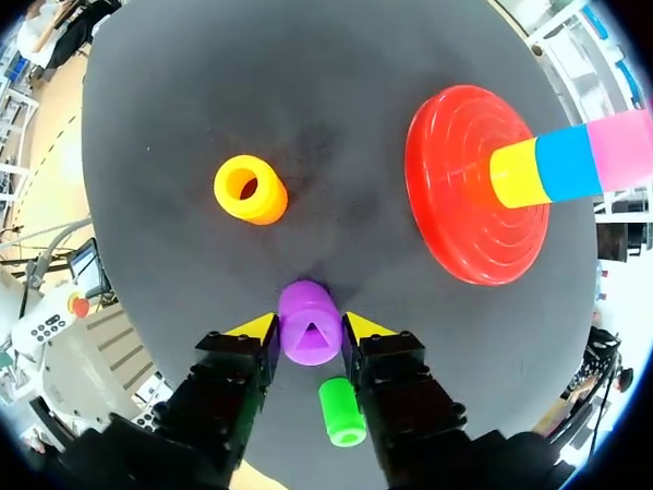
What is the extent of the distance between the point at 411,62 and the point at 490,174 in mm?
114

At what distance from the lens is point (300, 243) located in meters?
0.144

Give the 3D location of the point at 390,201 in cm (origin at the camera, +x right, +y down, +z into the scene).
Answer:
(4.3, -2.9, 14.7)

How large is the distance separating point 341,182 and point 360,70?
0.314 ft

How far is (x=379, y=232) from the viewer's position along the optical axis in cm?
14.8

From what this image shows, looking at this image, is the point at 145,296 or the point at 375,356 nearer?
the point at 375,356

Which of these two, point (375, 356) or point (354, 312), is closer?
point (375, 356)

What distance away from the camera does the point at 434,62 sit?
0.143 m

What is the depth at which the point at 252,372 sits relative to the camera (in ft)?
0.202

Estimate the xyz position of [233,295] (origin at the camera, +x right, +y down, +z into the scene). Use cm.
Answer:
(-6.1, 3.4, 14.3)

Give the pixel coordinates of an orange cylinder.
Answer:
[250, 191]

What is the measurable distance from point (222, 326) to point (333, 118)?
0.537 ft

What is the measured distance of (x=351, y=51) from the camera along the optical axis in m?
0.137

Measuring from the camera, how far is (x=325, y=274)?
14.7cm

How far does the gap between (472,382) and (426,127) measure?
0.773 ft

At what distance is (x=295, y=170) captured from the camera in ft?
0.463

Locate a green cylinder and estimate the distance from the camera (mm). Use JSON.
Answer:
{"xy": [341, 411], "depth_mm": 119}

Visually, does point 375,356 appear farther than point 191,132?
No

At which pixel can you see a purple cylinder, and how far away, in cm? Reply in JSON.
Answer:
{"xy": [309, 322], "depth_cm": 9.7}

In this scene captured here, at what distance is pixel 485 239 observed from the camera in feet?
0.434
